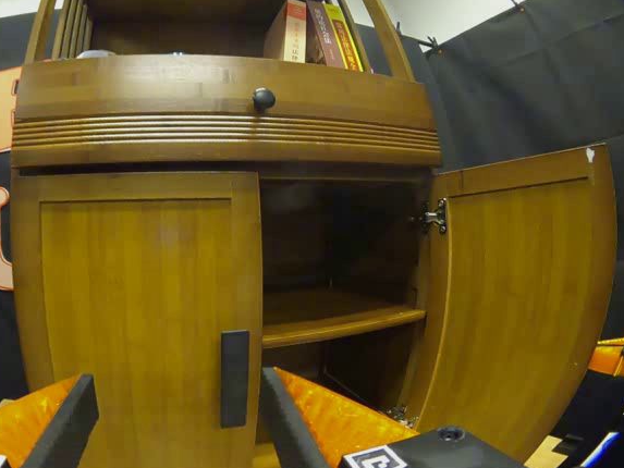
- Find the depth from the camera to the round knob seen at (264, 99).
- About 36.4 centimeters
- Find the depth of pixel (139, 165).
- About 32.6 centimeters
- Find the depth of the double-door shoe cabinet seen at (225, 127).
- About 36.0 centimeters
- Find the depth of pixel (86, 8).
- About 51.6 centimeters
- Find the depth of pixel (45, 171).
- About 27.6 centimeters
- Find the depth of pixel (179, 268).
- About 35.2 centimeters
